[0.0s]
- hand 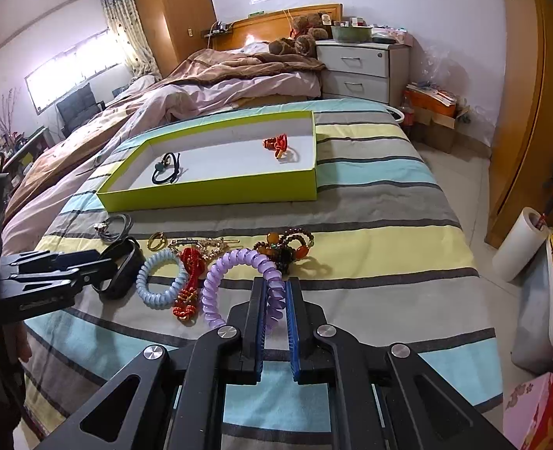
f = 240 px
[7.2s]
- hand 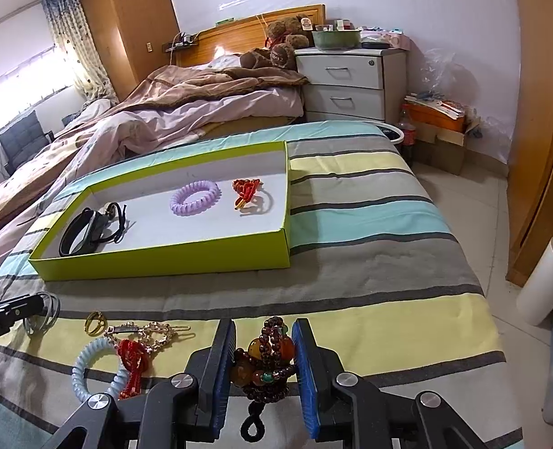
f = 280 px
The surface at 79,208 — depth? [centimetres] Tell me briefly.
Somewhere near 30 centimetres.
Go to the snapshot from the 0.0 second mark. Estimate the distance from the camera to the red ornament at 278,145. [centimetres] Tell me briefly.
It's about 27 centimetres away.
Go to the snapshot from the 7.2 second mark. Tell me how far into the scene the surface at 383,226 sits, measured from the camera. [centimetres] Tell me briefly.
It's about 21 centimetres away.
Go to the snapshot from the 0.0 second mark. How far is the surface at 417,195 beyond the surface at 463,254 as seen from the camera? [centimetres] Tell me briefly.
5 centimetres farther.
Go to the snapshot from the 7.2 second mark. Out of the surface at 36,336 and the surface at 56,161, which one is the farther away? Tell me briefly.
The surface at 56,161 sits farther back.
